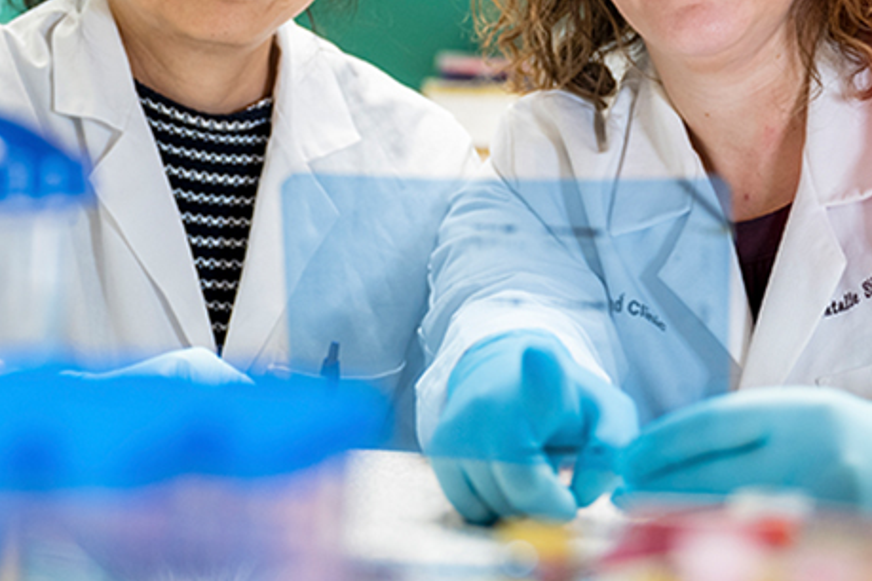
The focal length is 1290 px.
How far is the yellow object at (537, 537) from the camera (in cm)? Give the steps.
Opposite edges: (496, 532), (573, 541)
Actual size ≈ 3.1 cm
Size in pixels = sqrt((573 - 496)^2 + (541 - 532)^2) = 78 px
Depth = focal length * actual size / size in pixels = 1290 * 3.1 / 78 = 51.3 cm
